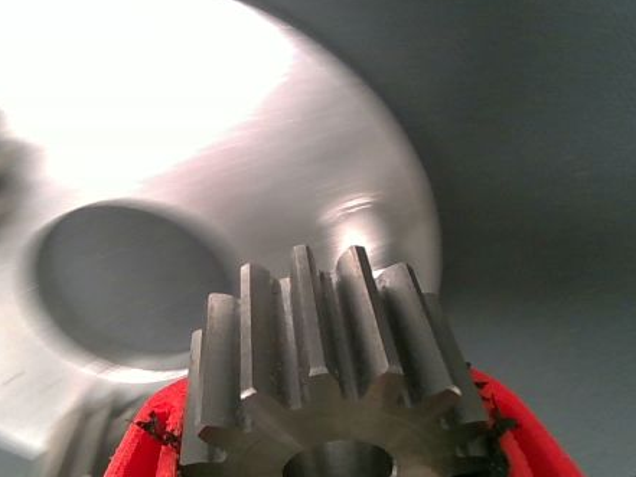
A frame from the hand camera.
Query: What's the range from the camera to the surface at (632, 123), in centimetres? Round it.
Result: Relative to the camera, the surface at (632, 123) sits at a depth of 12 centimetres.
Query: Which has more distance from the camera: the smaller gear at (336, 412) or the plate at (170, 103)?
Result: Between the plate at (170, 103) and the smaller gear at (336, 412), the object deeper in the scene is the plate.
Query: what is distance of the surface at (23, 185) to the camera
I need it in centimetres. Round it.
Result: The distance from the camera to the surface at (23, 185) is 10 centimetres.
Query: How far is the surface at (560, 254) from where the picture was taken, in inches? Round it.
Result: Relative to the camera, the surface at (560, 254) sits at a depth of 5 inches.
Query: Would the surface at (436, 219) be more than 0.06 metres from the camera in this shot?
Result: Yes
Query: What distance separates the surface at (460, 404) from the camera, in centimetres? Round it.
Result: The surface at (460, 404) has a depth from the camera of 7 centimetres.
